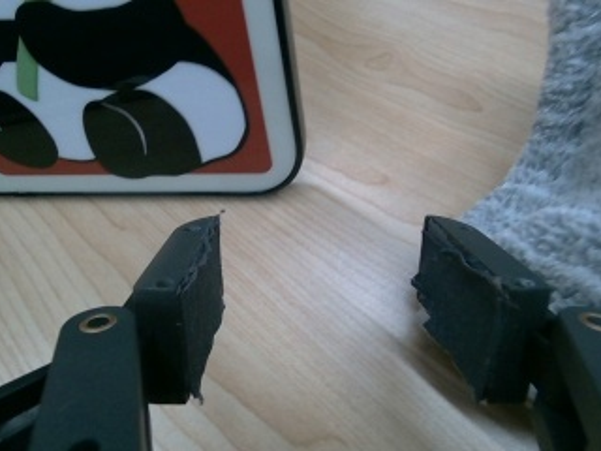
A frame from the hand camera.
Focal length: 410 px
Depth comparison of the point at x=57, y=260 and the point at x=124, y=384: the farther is the point at x=57, y=260.
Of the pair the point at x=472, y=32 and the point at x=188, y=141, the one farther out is the point at x=472, y=32.
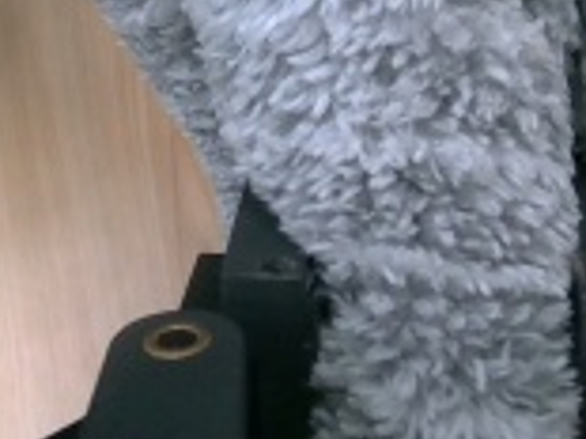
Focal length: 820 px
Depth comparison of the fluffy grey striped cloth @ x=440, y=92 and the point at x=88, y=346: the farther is the point at x=88, y=346.
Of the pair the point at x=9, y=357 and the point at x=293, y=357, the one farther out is the point at x=9, y=357.
